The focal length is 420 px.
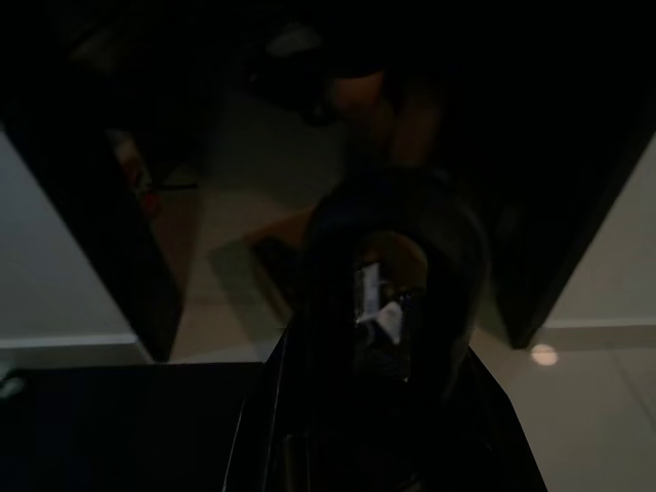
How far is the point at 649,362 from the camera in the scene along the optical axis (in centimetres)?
78.0

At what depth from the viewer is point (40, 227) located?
1.791ft

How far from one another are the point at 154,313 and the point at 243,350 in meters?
0.177

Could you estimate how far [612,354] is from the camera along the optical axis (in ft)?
2.594

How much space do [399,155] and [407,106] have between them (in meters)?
0.107

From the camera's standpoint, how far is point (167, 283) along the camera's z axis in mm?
803

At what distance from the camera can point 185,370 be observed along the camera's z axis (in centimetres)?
77.1

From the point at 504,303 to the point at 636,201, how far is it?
0.329 meters

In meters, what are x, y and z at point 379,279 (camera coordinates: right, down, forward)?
(0.102, 0.071, 0.767)

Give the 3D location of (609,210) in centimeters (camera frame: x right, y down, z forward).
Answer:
(39.2, -4.1, 56.7)

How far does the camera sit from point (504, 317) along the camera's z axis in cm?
82.7

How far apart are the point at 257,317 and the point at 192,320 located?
0.431 ft

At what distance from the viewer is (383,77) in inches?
27.72

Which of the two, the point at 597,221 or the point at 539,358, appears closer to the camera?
the point at 597,221

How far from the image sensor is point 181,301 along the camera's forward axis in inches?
33.93

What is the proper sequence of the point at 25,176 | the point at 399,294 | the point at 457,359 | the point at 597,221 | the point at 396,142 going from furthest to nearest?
the point at 396,142 > the point at 399,294 > the point at 597,221 > the point at 25,176 > the point at 457,359

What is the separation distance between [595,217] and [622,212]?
38mm

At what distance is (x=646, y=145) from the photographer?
1.619ft

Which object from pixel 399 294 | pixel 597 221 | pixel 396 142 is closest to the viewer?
pixel 597 221

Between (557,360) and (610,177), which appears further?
(557,360)

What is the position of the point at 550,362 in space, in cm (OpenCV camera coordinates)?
(42.8, 22.9, 78.0)

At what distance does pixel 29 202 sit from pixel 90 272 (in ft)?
0.429

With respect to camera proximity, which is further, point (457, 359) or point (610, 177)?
point (610, 177)
